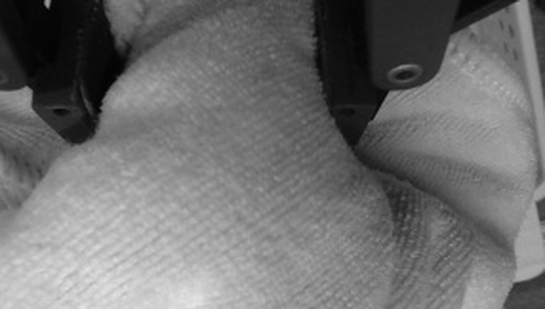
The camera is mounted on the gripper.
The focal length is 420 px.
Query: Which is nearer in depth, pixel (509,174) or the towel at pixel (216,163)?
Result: Pretty sure it's the towel at pixel (216,163).
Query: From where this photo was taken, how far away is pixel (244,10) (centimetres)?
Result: Estimated at 7.9 centimetres.
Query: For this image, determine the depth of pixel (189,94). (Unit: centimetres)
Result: I'd estimate 7.1 centimetres.
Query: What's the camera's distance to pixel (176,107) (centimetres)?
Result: Looks like 7.0 centimetres.
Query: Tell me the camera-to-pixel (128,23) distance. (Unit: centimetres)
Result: It's 8.5 centimetres away.
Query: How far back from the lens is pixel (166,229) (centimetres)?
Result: I'd say 6.2 centimetres.
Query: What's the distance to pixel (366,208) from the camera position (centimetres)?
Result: About 7.4 centimetres.
